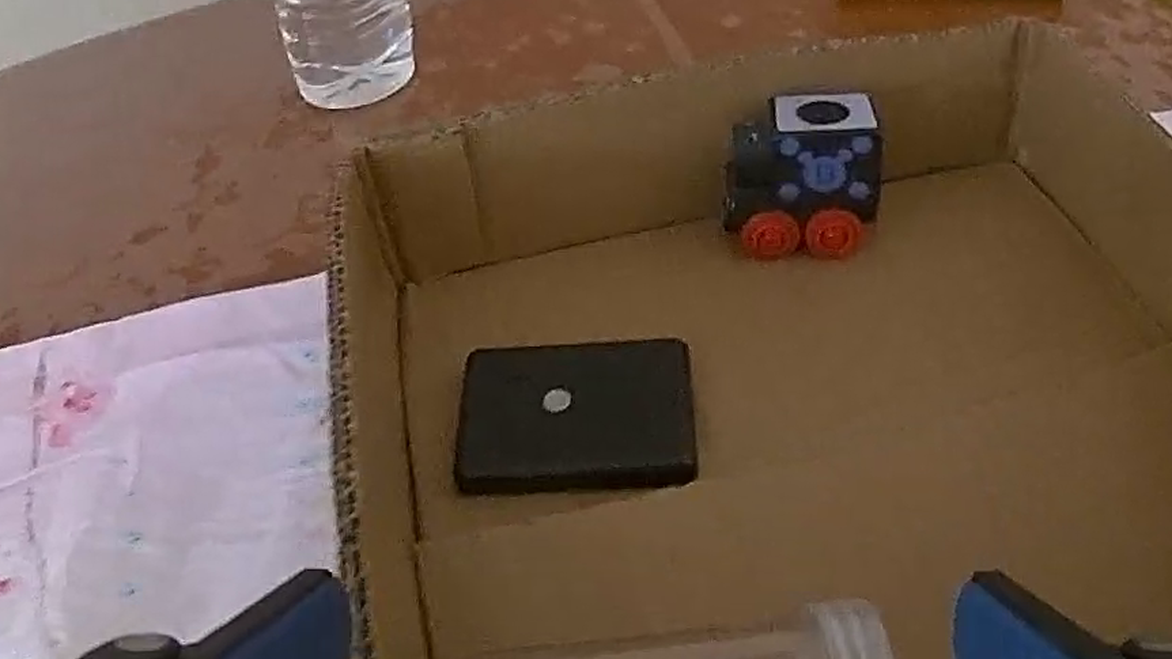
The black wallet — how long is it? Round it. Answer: 7 centimetres
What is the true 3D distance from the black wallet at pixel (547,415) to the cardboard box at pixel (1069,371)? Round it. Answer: 16 centimetres
